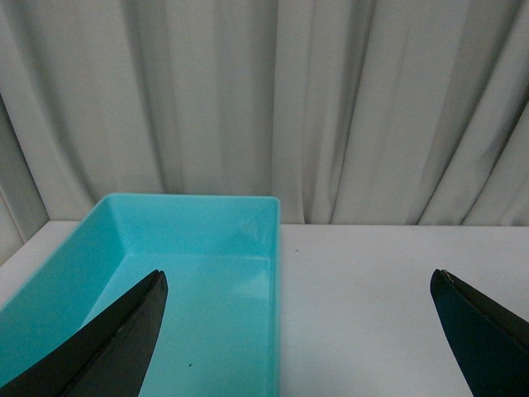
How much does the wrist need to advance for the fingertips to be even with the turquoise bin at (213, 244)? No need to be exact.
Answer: Approx. 31 centimeters.
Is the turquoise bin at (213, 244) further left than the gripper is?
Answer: yes
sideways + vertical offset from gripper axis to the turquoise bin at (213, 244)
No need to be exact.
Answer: Left 8 centimeters, then down 22 centimeters.
